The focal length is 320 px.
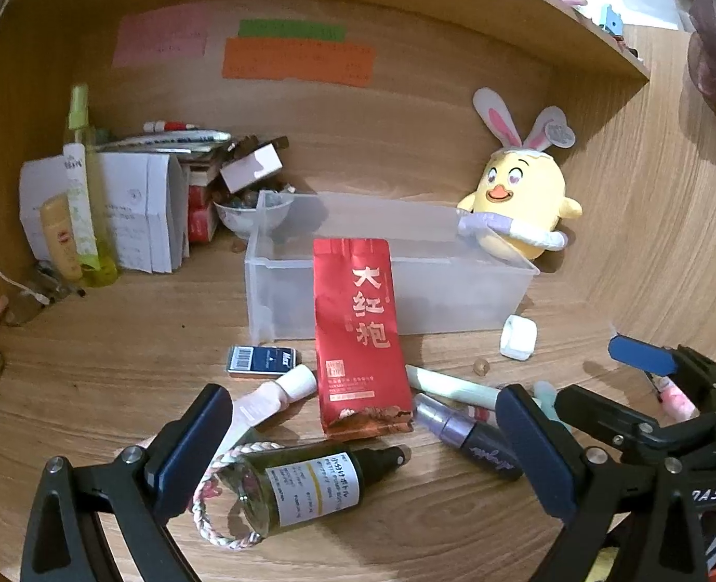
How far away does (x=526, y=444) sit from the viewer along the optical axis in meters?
0.077

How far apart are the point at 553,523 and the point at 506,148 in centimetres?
47.6

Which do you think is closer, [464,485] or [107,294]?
[464,485]

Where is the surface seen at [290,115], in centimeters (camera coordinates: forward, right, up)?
(39.3, -9.5, 24.6)

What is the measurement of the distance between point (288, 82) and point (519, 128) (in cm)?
39.0

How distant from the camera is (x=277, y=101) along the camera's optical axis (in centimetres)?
37.6

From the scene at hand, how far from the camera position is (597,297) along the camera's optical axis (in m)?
0.375

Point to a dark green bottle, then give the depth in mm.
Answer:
[307,483], 116 mm

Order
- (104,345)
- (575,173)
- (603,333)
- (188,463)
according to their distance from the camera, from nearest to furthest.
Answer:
(188,463) → (104,345) → (603,333) → (575,173)

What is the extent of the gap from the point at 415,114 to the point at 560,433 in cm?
47.2

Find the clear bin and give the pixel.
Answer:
(468,293)

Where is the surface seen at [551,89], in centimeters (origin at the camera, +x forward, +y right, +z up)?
(40.5, 34.0, 36.0)

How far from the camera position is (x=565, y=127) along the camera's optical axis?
38.6 cm

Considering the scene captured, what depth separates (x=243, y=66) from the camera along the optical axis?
13.21 inches

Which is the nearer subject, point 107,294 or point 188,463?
point 188,463

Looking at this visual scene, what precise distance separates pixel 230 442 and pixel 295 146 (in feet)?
1.302

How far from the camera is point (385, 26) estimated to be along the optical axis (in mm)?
338

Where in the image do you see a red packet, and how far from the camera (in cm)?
(361, 338), 20.2 cm

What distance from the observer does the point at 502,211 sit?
0.404 m

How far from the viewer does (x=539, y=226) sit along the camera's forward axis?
38.4 centimetres
